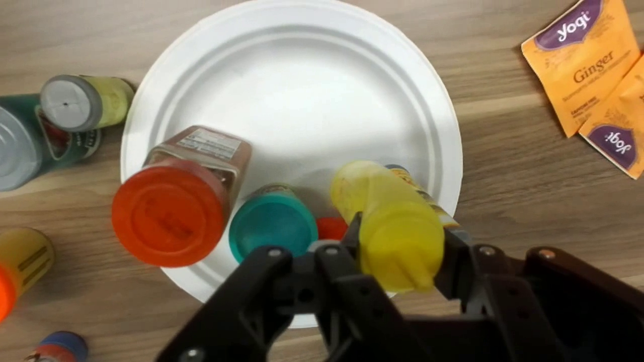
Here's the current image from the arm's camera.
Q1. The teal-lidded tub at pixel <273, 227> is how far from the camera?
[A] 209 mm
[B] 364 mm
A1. A

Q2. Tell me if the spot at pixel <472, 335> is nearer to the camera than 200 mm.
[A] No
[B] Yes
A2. B

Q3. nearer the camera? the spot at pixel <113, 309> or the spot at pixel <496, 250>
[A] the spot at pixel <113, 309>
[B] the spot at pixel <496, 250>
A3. B

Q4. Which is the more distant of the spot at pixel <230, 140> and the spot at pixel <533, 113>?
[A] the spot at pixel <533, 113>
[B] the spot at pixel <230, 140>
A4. A

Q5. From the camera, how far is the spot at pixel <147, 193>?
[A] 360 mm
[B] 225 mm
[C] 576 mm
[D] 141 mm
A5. D

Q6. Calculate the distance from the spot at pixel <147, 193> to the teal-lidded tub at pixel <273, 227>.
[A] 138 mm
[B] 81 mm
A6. B

